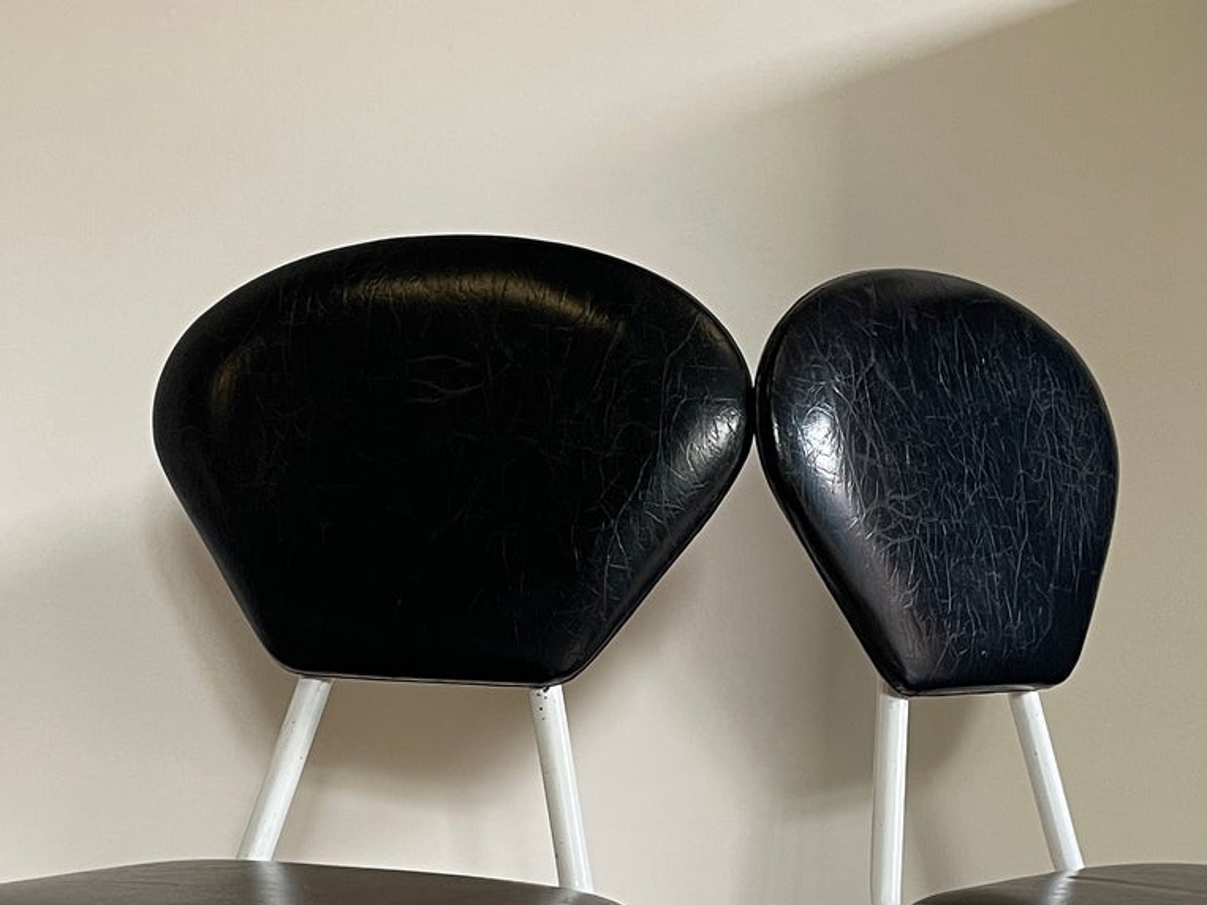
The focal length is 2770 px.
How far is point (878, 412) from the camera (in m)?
1.56
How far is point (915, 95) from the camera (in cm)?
179.2
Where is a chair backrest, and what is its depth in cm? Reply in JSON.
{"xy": [450, 454], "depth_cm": 149.1}
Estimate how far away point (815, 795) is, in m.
1.82
